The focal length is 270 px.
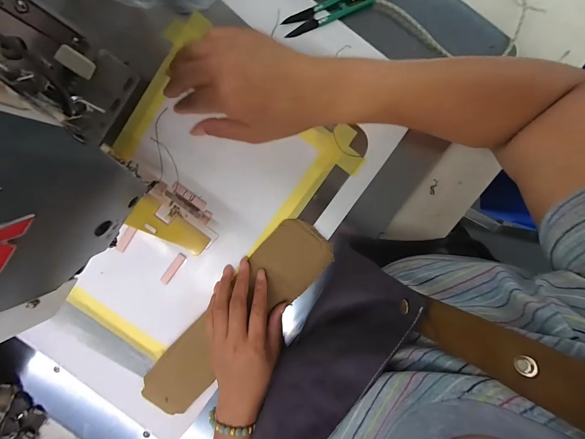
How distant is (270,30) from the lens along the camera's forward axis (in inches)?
12.05

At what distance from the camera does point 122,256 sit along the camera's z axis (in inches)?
13.53

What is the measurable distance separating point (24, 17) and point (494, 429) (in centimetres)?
43.8

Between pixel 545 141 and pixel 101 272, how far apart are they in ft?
1.59

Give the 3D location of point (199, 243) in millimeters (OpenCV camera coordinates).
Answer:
(-104, 26, 304)

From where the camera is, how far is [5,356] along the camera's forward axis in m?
0.35

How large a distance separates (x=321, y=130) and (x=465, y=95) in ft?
0.46

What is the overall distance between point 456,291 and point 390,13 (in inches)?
11.73

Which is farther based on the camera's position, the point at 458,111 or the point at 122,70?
the point at 122,70

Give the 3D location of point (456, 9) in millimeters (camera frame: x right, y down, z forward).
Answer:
(183, -234, 303)

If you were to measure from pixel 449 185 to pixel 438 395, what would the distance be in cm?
23.5

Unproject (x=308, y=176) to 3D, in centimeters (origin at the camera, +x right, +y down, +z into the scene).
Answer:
(1.9, -5.0, 32.0)

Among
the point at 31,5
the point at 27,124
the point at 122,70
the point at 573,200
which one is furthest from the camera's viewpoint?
the point at 122,70

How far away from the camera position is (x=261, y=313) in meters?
0.30

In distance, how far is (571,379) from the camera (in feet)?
0.44

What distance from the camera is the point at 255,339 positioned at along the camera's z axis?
29.5 centimetres

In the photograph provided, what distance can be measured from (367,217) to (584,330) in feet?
0.94

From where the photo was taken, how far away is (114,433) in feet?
1.23

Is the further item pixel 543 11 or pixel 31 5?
pixel 543 11

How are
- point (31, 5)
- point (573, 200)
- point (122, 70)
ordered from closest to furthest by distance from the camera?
1. point (573, 200)
2. point (31, 5)
3. point (122, 70)

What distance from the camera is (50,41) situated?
9.63 inches

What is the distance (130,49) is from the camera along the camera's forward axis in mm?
316

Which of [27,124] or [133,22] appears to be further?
[133,22]
